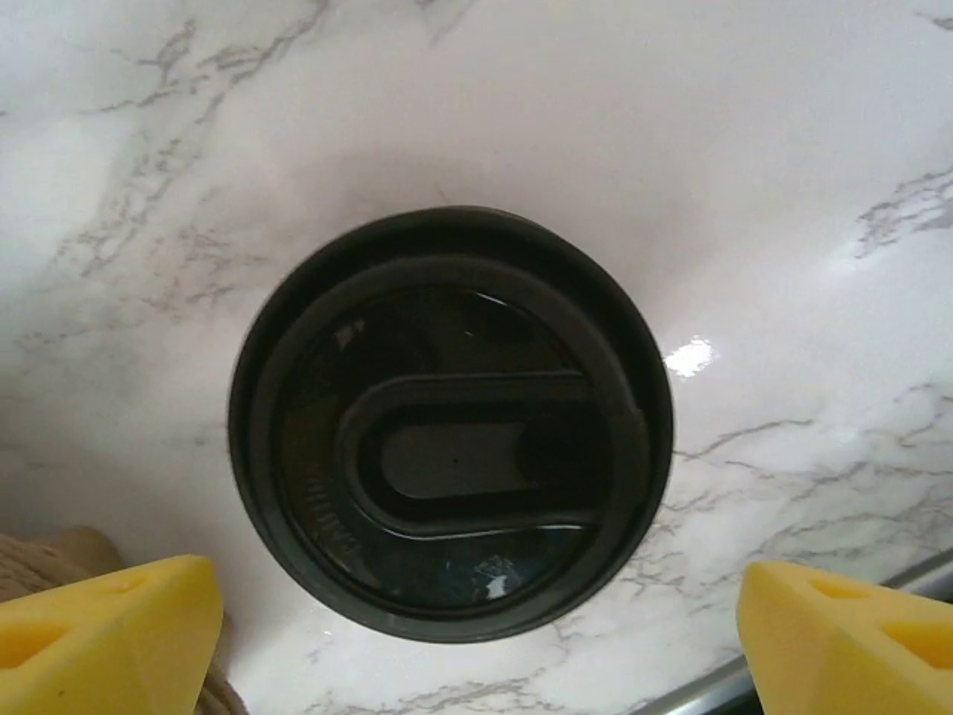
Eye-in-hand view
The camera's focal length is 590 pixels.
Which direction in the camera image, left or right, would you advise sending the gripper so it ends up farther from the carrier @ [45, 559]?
right
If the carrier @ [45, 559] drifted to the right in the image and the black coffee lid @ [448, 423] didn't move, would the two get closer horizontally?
yes
